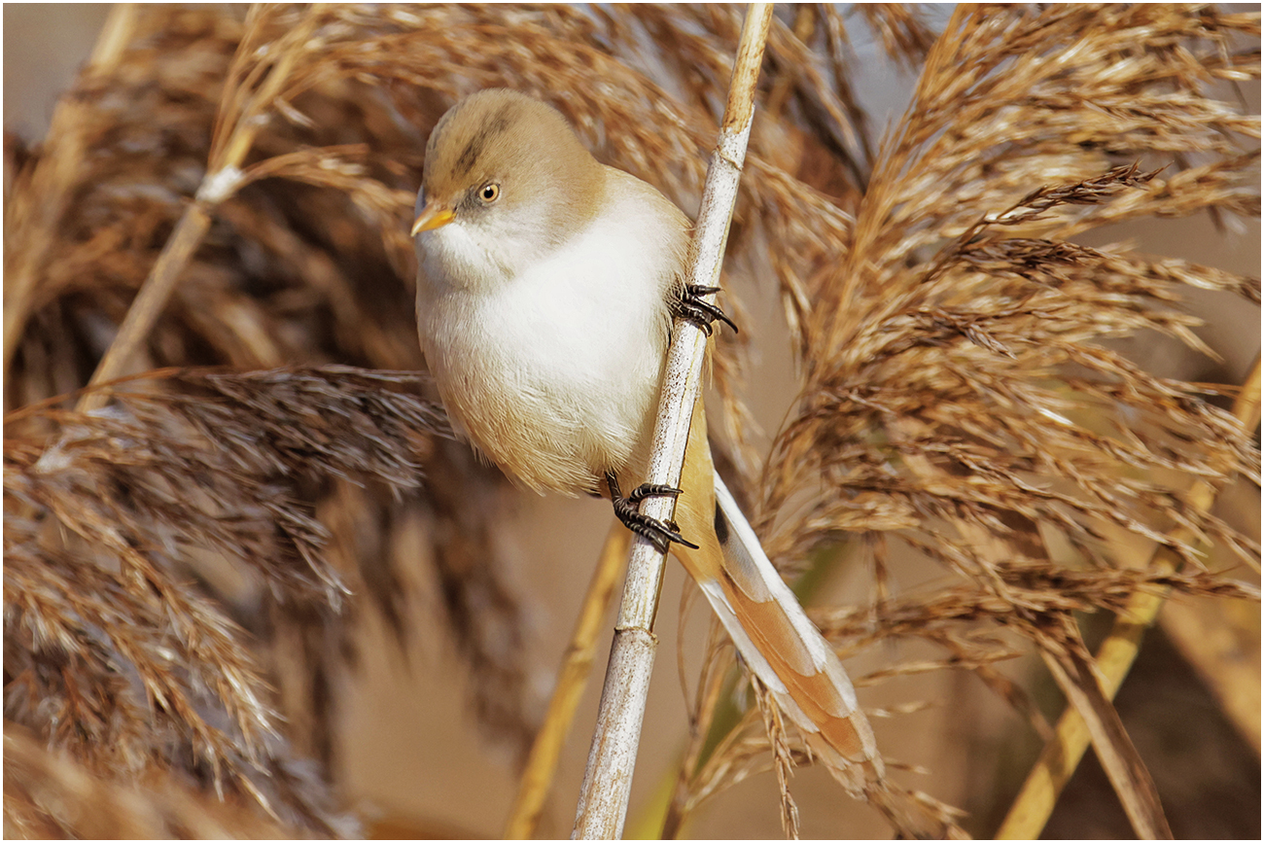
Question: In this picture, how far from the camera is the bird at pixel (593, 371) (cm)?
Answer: 16.5 centimetres

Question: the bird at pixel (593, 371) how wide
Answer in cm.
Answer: 4.6 centimetres

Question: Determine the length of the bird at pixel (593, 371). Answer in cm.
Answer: 13.6 centimetres

